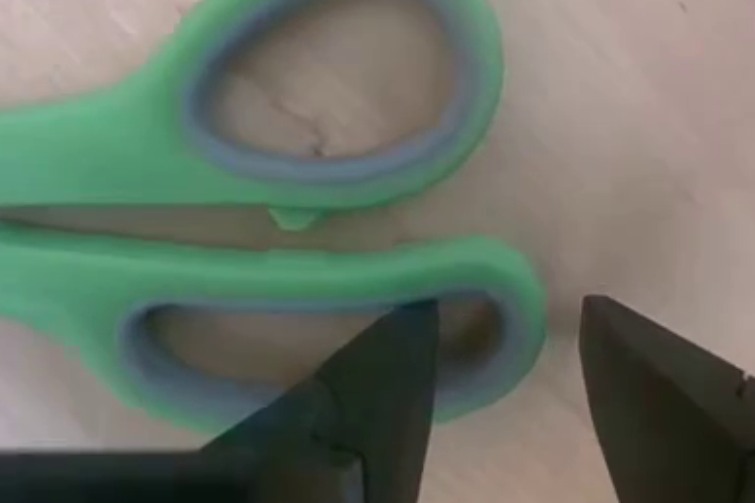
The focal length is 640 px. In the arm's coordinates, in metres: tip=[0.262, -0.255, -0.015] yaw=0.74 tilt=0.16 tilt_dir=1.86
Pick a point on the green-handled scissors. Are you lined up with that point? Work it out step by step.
Green-handled scissors: pixel (118, 147)
Going straight down, the gripper lands at: (514, 331)
Offset right in the picture ≈ -0.056 m
Offset up in the picture ≈ 0.034 m
Picture right, in the arm's axes = (cos(yaw), sin(yaw)) = (cos(0.74), sin(0.74)) = (0.738, 0.674)
Picture up, in the arm's axes = (-sin(yaw), cos(yaw)) = (-0.674, 0.738)
Move = offset right × picture right + offset up × picture up = -0.056 × (0.738, 0.674) + 0.034 × (-0.674, 0.738) = (-0.064, -0.013) m
Target = tip + move = (0.262, -0.255) + (-0.064, -0.013) = (0.198, -0.268) m
Distance to move = √((-0.064)² + (-0.013)²) = 0.065 m
Lined up (within 0.02 m)? 0.065 ≥ 0.02, so no
